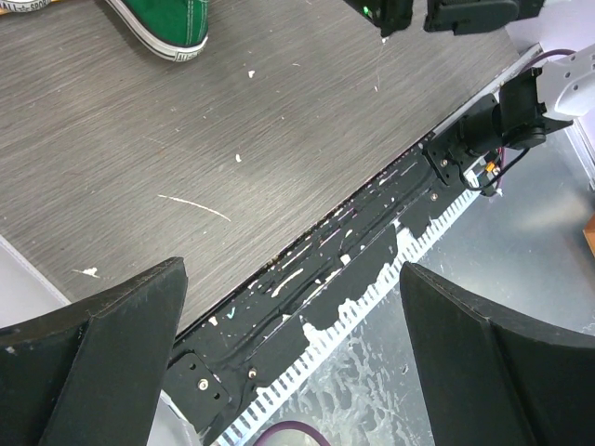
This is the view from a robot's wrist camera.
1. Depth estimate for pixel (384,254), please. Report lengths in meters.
0.483
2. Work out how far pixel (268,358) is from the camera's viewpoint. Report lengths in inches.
15.7
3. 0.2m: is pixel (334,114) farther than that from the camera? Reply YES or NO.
YES
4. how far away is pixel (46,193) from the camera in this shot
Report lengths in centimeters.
33.0
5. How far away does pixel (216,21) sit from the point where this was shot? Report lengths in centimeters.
42.0
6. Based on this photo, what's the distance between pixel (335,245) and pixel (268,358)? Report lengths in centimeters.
15.4
